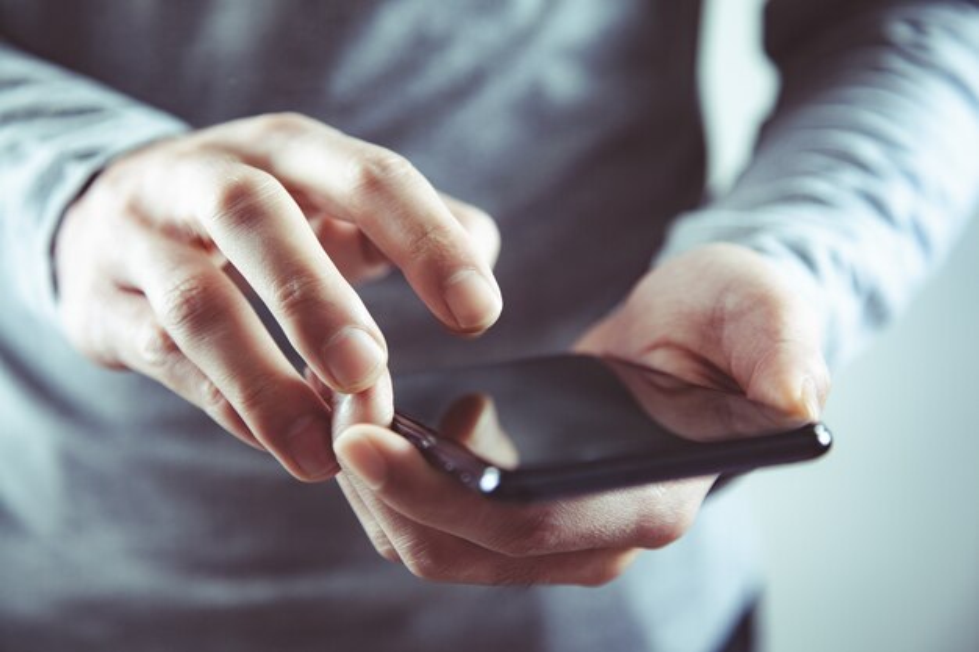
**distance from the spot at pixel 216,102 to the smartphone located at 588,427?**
about 20.3 cm

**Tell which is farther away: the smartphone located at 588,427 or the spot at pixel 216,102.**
the spot at pixel 216,102

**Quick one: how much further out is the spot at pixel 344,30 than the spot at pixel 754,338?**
about 10.7 cm

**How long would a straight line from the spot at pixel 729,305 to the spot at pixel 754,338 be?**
about 2.9 cm

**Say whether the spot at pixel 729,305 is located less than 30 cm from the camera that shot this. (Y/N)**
N

